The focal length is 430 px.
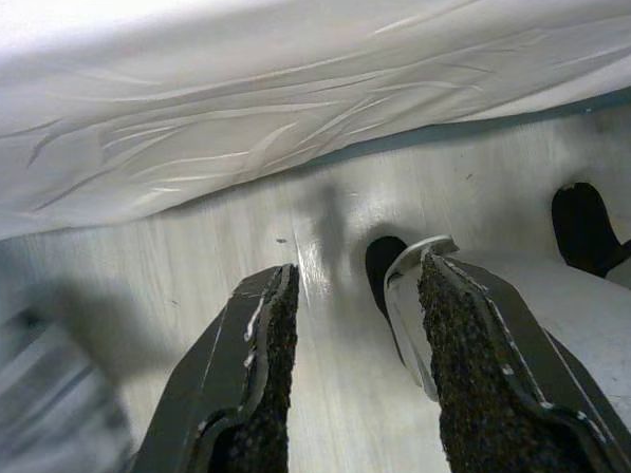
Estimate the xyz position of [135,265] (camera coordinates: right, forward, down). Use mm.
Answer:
(-255, 610, 42)

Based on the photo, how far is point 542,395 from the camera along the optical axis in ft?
0.20

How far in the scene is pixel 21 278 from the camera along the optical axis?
60.5 centimetres

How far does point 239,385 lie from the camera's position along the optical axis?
0.214 feet

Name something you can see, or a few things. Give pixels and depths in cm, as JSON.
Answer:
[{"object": "sheet", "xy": [296, 107], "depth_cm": 26.1}]

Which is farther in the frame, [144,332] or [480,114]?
[144,332]

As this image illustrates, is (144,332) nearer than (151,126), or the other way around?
(151,126)

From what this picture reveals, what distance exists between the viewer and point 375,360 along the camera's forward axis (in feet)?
2.01

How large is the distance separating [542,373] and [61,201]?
0.37 meters

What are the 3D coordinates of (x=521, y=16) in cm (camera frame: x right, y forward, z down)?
(9.9, 20.3, -10.6)

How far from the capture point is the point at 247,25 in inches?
7.05

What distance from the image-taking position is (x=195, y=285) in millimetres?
610

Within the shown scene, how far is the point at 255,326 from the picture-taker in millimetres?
76

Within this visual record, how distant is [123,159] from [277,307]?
0.805 feet

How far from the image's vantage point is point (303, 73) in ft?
0.72

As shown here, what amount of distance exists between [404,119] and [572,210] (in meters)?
0.41

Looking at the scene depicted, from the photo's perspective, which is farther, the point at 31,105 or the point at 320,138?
the point at 320,138

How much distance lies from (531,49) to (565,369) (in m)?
0.23
